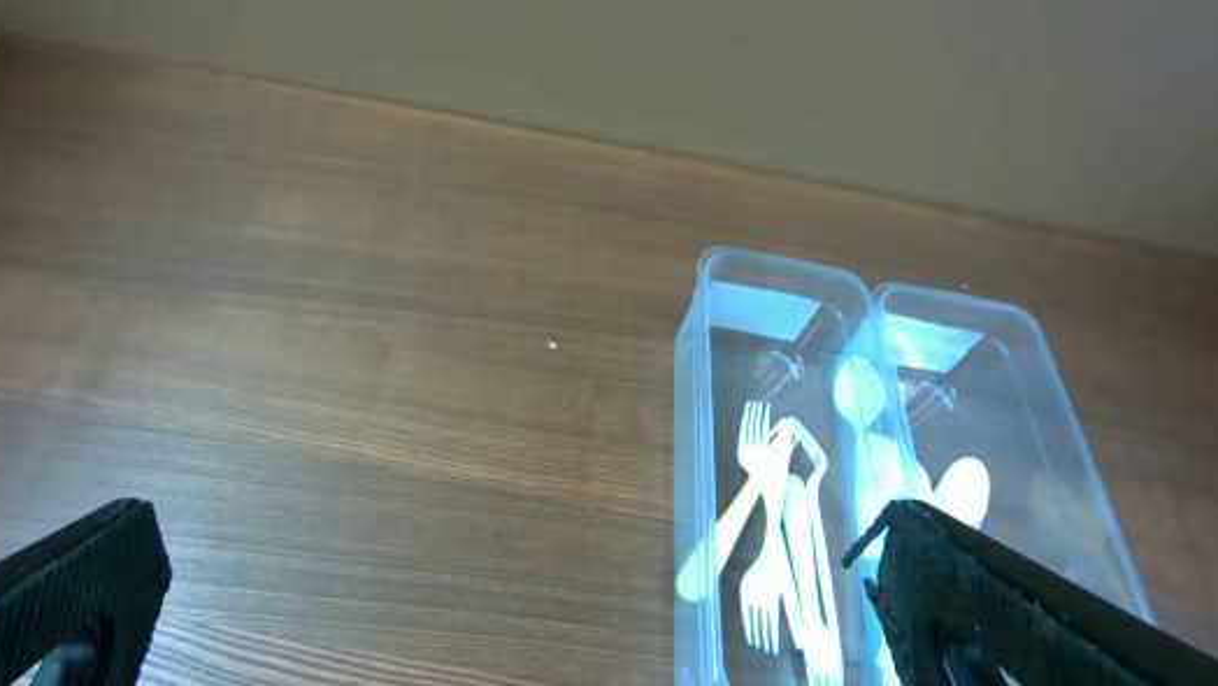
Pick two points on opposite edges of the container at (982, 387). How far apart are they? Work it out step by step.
Physical span: about 10.8 cm
Opposite edges: (934, 484), (1079, 428)
Apparent span = sqrt((1079 - 934)^2 + (484 - 428)^2) = 155 px
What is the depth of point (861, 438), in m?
0.58
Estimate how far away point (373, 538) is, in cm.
50.0
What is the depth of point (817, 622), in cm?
50.3
